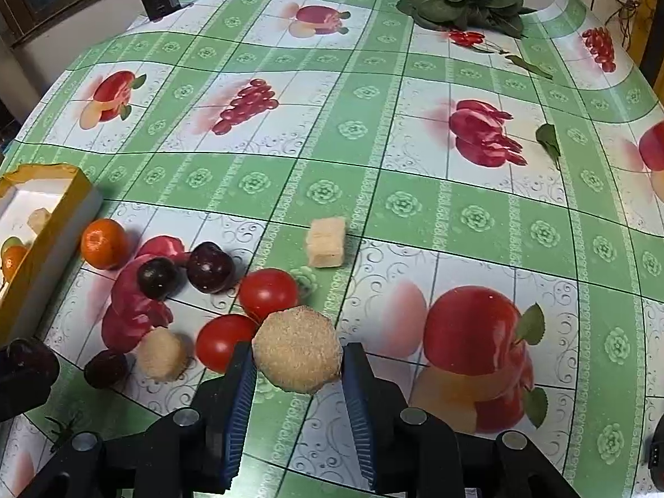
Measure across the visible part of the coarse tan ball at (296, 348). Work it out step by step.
True size ≈ 3.2 cm
Edge pixels: (286, 309), (308, 394)
Size in the image = √((308 - 286)² + (394 - 309)²) = 88 px
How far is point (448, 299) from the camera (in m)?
0.175
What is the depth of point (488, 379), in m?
0.149
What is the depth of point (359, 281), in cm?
19.1
